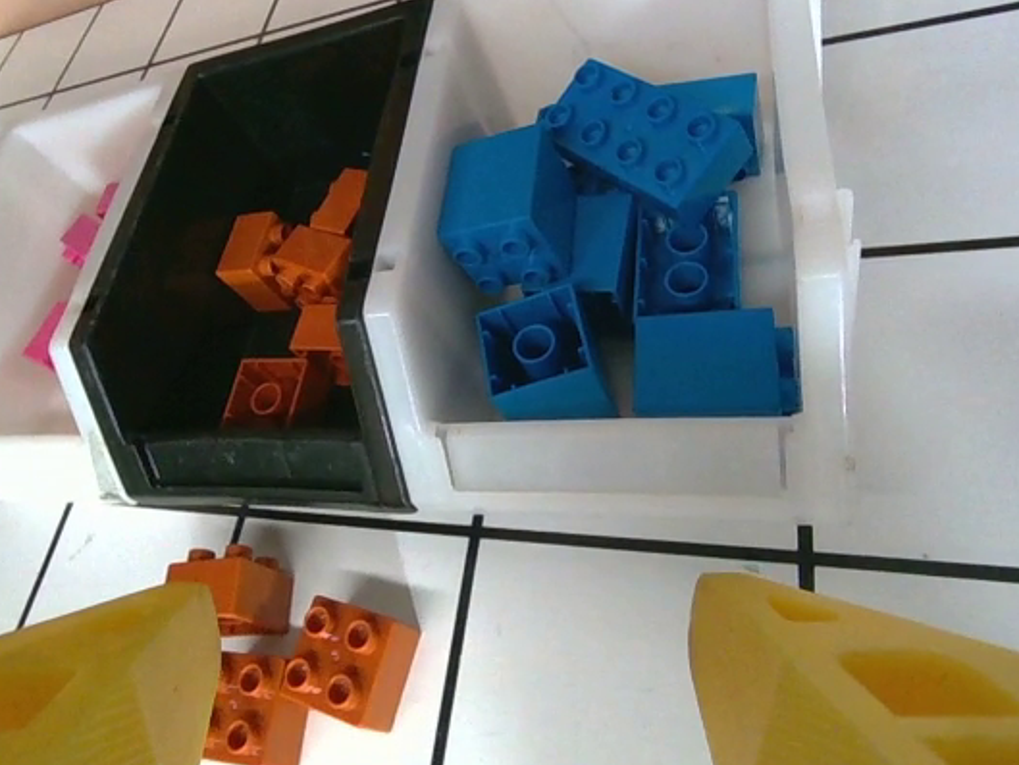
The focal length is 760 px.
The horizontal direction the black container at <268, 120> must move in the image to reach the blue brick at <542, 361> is right.
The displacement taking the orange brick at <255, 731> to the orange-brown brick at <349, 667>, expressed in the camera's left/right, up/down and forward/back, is 1.1 inches to the right, 0.8 inches up and 0.0 inches forward.
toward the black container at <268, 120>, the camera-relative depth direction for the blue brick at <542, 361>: farther
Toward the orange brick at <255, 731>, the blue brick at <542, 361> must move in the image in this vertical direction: down.
